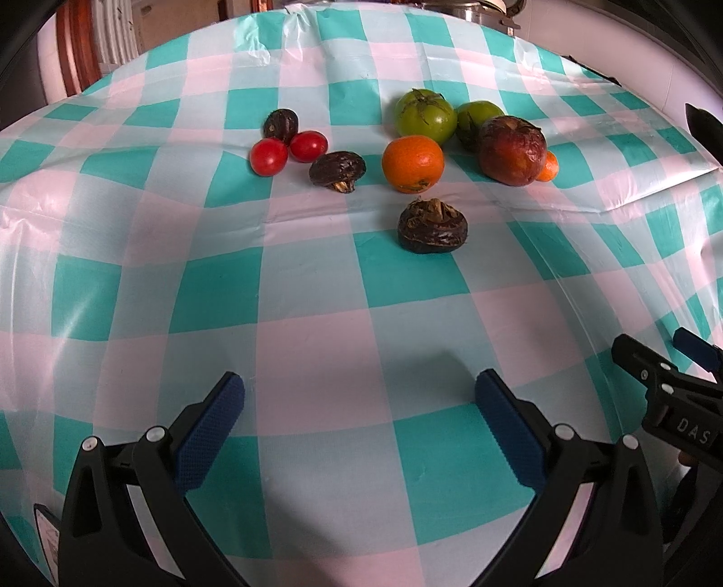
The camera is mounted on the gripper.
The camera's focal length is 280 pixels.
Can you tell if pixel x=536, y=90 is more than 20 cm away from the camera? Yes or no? Yes
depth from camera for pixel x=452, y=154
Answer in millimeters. Looks like 246 mm.
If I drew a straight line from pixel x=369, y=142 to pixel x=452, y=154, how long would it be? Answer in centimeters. roughly 8.5 cm
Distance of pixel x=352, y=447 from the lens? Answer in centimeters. That's 10.1 cm.
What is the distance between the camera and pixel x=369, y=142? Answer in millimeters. I'd estimate 252 mm.
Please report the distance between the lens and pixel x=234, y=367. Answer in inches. About 4.8 in.
